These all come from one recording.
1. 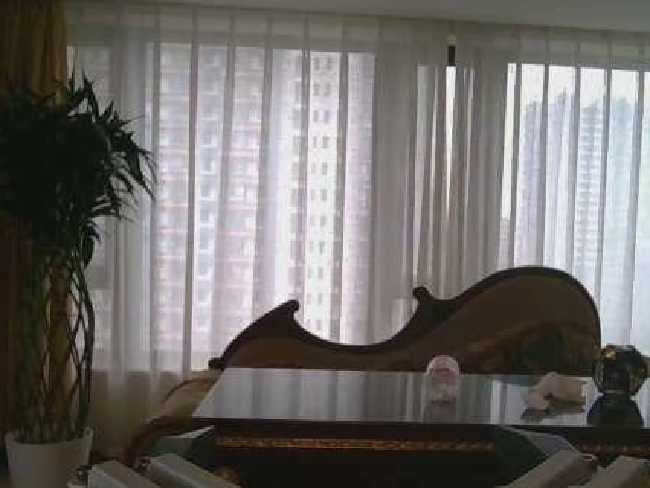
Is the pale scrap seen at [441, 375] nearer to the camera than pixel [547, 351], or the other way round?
The pale scrap seen at [441, 375]
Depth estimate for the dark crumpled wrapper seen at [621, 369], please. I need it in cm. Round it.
111 cm
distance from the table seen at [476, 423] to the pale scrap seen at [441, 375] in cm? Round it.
26 cm
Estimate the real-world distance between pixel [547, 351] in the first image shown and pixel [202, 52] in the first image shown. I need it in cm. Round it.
217 cm
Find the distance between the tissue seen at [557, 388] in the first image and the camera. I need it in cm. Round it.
110 cm
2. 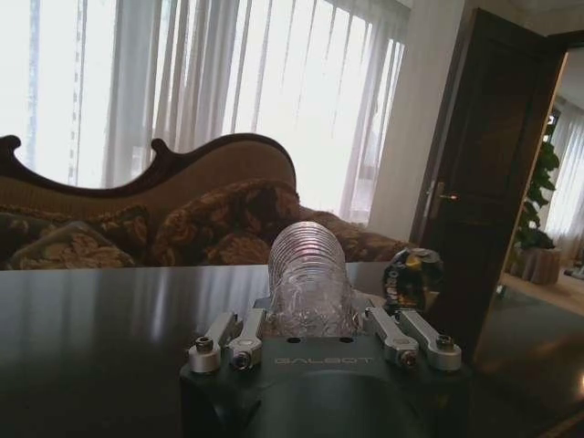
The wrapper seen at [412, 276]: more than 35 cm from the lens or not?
Yes
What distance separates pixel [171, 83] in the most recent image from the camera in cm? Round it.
218 cm
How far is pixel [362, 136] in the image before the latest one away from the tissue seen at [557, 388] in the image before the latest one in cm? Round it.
222 cm
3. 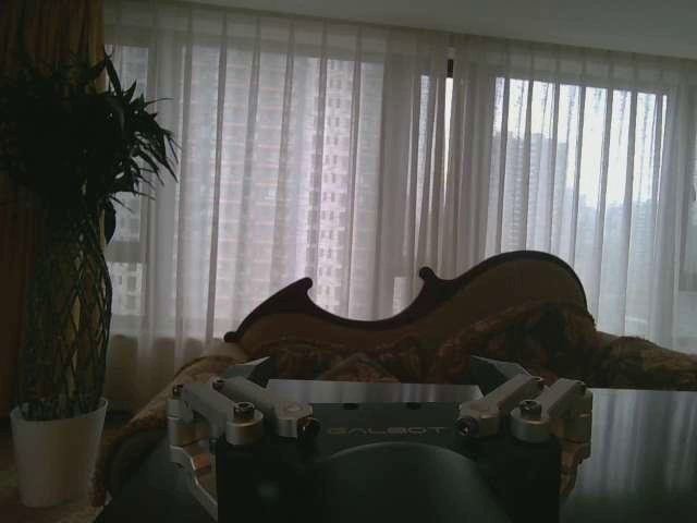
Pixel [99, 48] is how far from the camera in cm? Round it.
222 cm
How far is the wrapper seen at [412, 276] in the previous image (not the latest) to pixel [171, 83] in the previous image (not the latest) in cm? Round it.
209 cm
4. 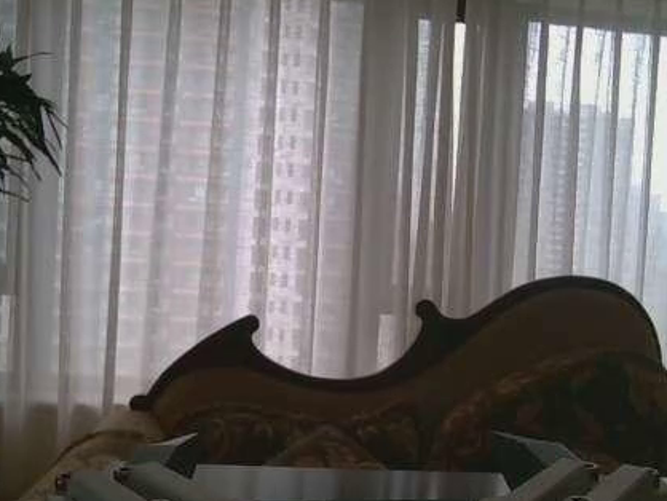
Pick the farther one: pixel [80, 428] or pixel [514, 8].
Pixel [514, 8]
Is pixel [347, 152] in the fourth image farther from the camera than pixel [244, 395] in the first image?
Yes
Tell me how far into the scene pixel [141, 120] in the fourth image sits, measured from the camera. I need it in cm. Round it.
243 cm
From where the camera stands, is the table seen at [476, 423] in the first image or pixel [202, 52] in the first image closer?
The table seen at [476, 423] in the first image
